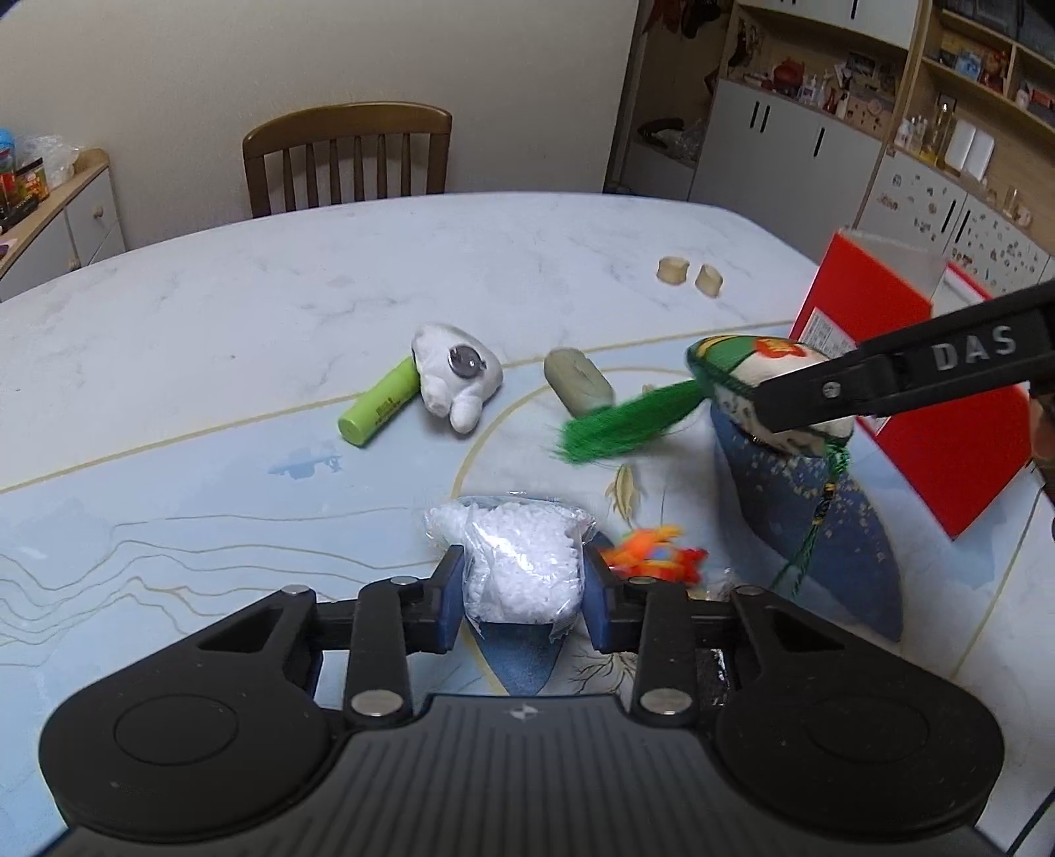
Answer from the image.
Looking at the picture, what's the actual width of the white plush toy at column 459, row 370? Use centimetres. Leave out the unit.
4.5
Camera distance of the green tube at column 401, row 385? Use centimetres. Leave out the unit.
24.6
Length of the straight line joining the green tube at column 401, row 385 and the red box at column 947, row 462? Use centimetres. Leave out the unit.
34.3
